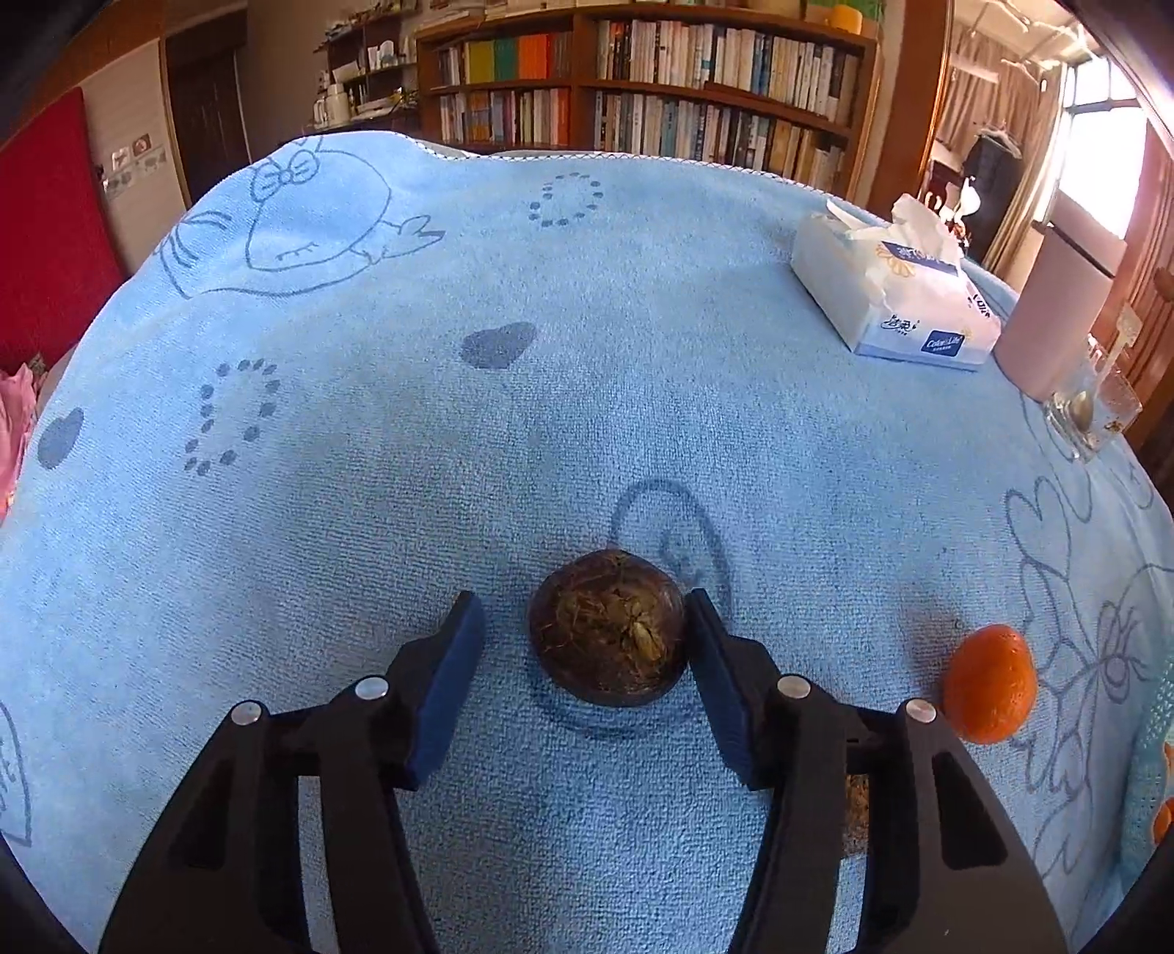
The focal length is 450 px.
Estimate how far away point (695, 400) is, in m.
0.168
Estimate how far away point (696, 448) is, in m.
0.155
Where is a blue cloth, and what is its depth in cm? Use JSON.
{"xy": [389, 379], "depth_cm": 17.0}
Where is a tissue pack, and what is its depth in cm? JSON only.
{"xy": [902, 303], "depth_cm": 17.4}
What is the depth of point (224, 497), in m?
0.132
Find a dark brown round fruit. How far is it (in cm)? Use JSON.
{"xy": [605, 617], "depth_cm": 10.1}
